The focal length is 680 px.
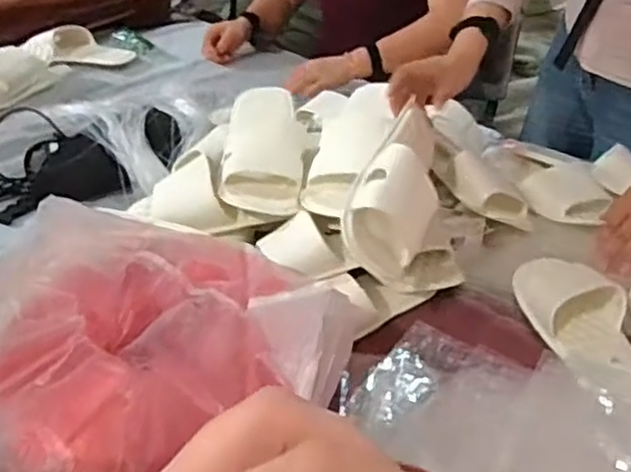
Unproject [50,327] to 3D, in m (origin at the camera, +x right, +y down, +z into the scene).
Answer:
(-0.220, 0.075, 0.570)

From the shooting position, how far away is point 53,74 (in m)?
1.399

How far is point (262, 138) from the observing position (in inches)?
36.99

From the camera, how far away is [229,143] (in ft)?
3.073

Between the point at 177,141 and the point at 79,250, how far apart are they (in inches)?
22.10

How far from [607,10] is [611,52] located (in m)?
0.069

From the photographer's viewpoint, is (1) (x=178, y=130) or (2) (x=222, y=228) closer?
(2) (x=222, y=228)

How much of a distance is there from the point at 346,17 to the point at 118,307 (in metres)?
1.176

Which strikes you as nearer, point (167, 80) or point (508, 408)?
point (508, 408)

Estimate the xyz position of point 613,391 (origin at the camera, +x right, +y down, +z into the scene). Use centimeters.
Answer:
(28.6, 14.9, 66.1)

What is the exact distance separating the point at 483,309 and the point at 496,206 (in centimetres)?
17.8

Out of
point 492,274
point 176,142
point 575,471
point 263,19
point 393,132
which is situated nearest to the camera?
point 575,471

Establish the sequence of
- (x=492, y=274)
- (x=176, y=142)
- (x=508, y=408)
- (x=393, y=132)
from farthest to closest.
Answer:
(x=176, y=142) > (x=492, y=274) > (x=393, y=132) > (x=508, y=408)

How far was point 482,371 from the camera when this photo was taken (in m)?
0.727

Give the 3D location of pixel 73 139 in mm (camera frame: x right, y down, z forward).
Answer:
(-380, -152, 1066)

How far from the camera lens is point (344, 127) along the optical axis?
0.917 m

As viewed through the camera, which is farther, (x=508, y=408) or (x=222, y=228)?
(x=222, y=228)

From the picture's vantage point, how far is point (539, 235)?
99.0 cm

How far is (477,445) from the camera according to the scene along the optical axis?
644mm

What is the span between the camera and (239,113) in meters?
1.005

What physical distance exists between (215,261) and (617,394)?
40.9 cm

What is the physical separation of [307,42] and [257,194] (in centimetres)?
139.8

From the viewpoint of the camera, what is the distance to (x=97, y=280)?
604 millimetres
